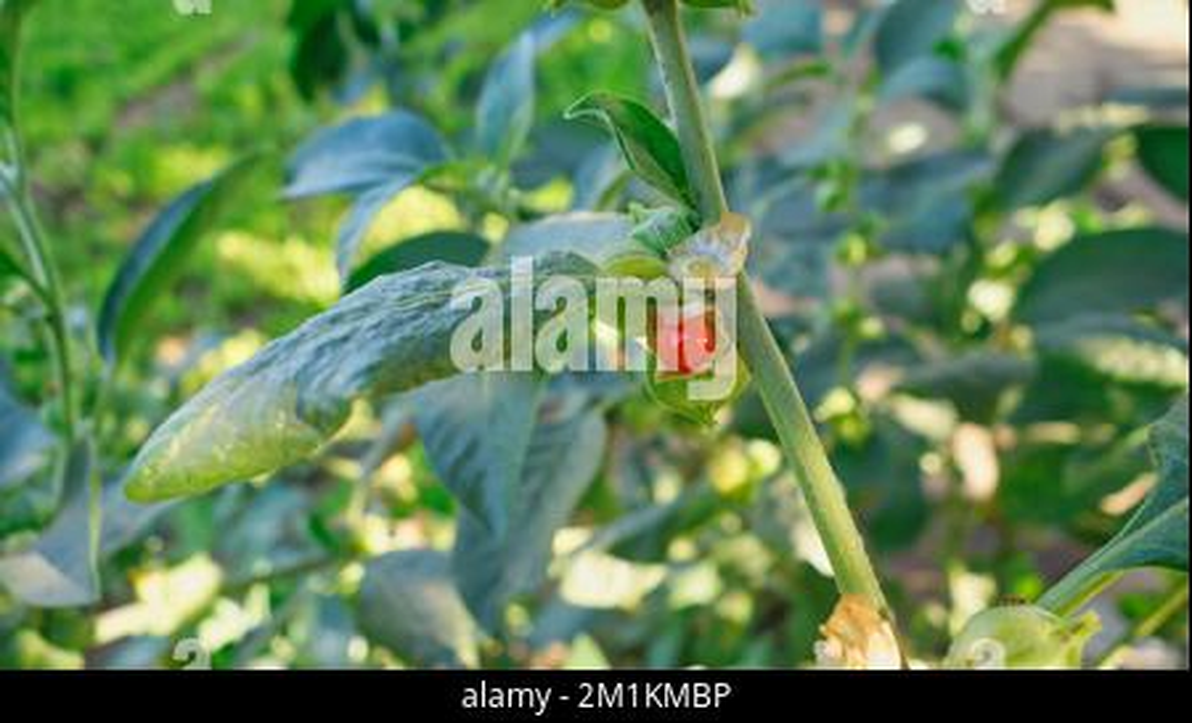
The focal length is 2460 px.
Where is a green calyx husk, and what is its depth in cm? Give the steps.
Pixel: (1023, 639)
Edge pixels: (952, 647), (1100, 628)
Span in pixels = √((1100 - 952)² + (647 - 628)²) = 149 px
Actual span ≈ 1.7 cm
Distance = focal length · actual span / span in pixels = 2460 · 1.7 / 149 = 28.1 cm
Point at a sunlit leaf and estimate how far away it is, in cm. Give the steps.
Pixel: (313, 380)
Edge pixels: (128, 491), (573, 258)
Span in pixels = √((573 - 128)² + (491 - 258)²) = 502 px
Actual span ≈ 5.7 cm
Distance = focal length · actual span / span in pixels = 2460 · 5.7 / 502 = 27.9 cm
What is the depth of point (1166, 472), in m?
0.315
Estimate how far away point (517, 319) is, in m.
0.286
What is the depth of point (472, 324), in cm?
28.6
